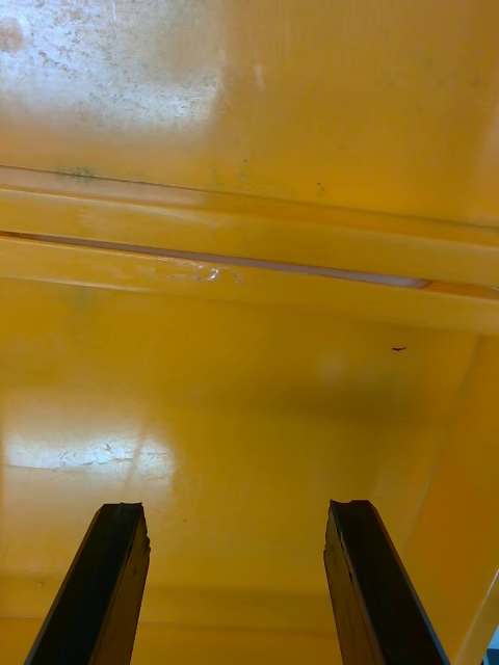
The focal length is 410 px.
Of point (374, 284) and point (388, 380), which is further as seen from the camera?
point (388, 380)

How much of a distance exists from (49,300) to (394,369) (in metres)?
0.197

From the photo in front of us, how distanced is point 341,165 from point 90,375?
6.88 inches

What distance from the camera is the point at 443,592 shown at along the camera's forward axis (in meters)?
0.244

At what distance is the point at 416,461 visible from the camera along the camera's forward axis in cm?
26.1

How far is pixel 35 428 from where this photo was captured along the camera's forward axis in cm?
24.1

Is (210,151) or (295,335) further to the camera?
(295,335)

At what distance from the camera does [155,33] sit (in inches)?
7.02

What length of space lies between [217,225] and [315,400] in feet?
0.452

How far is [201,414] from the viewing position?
243 millimetres

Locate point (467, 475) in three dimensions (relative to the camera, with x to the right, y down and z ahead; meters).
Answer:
(0.133, 0.089, 0.236)

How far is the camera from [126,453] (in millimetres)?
249

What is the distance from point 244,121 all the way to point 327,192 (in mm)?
53

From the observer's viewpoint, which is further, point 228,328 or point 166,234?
point 228,328

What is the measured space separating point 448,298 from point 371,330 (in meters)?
0.075

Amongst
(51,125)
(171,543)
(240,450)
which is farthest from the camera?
(171,543)

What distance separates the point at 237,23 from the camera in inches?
7.02

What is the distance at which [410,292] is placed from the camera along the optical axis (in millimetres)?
154

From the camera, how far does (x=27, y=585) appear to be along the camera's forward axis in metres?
0.282

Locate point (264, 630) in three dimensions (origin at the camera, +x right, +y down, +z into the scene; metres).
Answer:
(0.019, 0.235, 0.308)

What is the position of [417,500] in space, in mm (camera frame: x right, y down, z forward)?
(119, 119, 271)

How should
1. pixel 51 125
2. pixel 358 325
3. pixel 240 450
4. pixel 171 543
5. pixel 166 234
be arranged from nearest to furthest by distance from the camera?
pixel 166 234, pixel 51 125, pixel 358 325, pixel 240 450, pixel 171 543

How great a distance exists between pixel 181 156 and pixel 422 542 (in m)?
0.281
